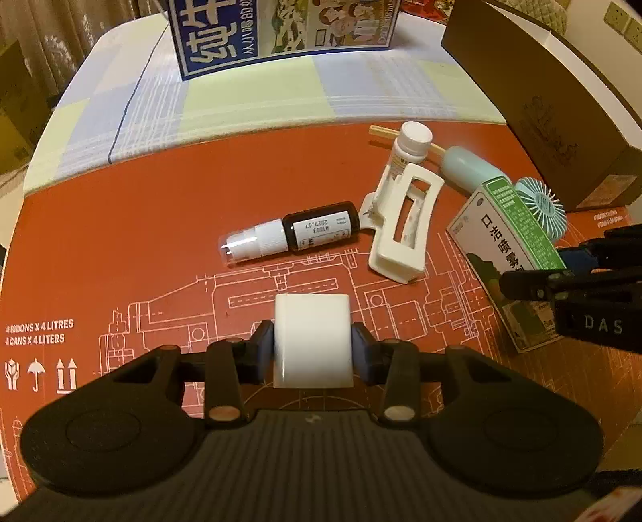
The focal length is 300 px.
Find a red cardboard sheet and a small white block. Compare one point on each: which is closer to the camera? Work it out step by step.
Red cardboard sheet: at (120, 224), depth ≈ 19.8 cm
Small white block: at (312, 339), depth ≈ 13.4 cm
Compare the depths: 13.4 < 19.8
Answer: small white block
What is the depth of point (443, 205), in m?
0.224
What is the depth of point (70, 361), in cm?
14.8
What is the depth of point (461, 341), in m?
0.176
